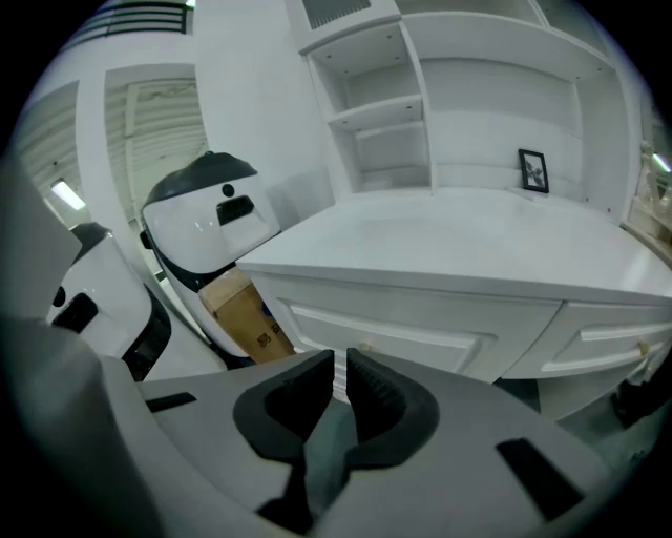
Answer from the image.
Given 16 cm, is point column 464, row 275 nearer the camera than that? Yes.
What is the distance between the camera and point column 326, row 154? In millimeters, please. 439 mm.
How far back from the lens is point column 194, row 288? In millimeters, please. 477 mm.
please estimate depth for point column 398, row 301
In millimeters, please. 148 mm.
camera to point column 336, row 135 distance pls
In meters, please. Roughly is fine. 0.41 m.
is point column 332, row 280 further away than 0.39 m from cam No.
